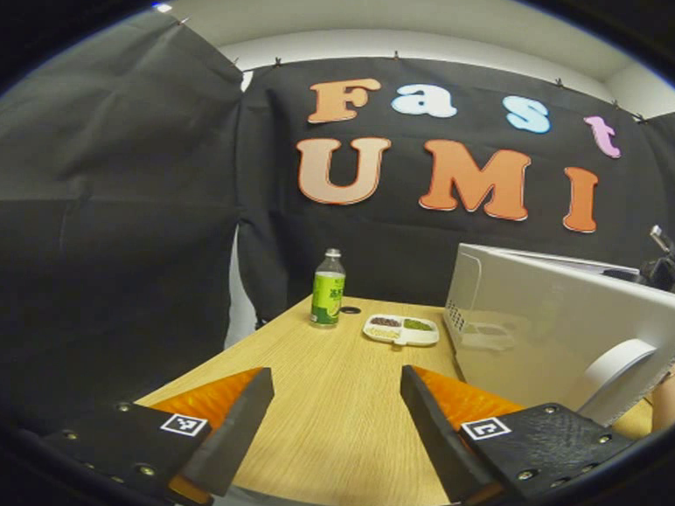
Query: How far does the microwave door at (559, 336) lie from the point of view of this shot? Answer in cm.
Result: About 17.5 cm
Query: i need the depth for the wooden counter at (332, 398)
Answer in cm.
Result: About 33.0 cm
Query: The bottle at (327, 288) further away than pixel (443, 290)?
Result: Nope
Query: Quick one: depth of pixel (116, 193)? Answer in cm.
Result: About 55.1 cm
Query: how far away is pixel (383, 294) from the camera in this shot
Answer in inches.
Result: About 36.9 in
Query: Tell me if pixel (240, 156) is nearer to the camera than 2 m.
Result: Yep
